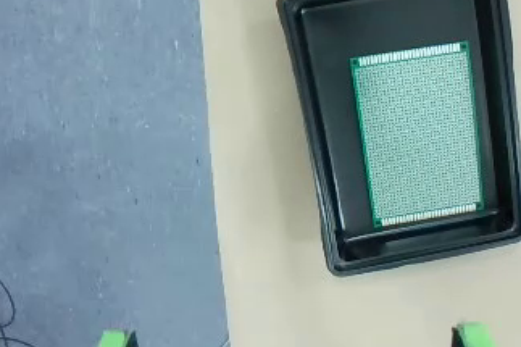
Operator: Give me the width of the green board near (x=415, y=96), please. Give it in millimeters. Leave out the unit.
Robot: 79
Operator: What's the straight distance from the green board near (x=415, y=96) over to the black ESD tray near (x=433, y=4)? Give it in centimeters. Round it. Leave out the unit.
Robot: 6
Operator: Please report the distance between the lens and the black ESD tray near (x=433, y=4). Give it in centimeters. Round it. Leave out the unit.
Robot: 36
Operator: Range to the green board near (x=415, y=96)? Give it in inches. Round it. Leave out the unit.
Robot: 15
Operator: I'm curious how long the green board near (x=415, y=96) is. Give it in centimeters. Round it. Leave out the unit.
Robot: 12
